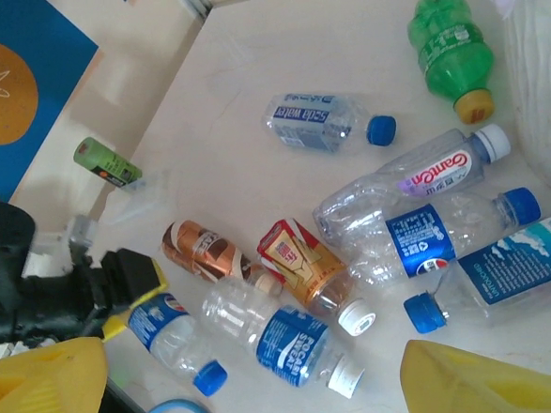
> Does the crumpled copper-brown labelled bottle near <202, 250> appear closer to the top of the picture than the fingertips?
Yes.
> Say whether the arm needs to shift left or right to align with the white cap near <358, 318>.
Right.
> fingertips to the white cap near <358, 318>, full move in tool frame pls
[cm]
Right 9.2 cm, then down 14.4 cm, then forward 18.2 cm.
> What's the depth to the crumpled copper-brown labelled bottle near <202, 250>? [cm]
Approximately 43.7 cm.
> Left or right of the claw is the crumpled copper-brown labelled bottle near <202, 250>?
Left.
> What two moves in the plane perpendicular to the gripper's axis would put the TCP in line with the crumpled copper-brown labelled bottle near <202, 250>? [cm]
Left 6.0 cm, then down 15.0 cm.
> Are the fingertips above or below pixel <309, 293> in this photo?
Below.
